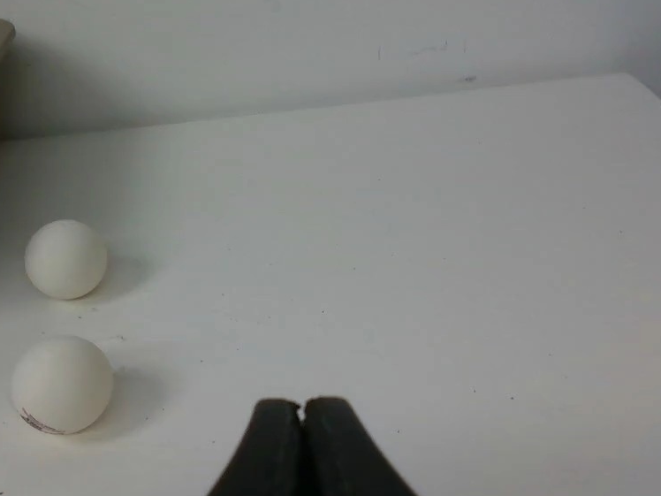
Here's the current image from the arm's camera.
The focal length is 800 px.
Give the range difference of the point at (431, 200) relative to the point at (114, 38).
-2.8 in

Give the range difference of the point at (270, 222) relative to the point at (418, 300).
2.5 in

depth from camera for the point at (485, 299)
15.5 in

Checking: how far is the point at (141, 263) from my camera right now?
16.9 in

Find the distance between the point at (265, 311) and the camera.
15.4 in

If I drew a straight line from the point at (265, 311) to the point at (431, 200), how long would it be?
5.2 in

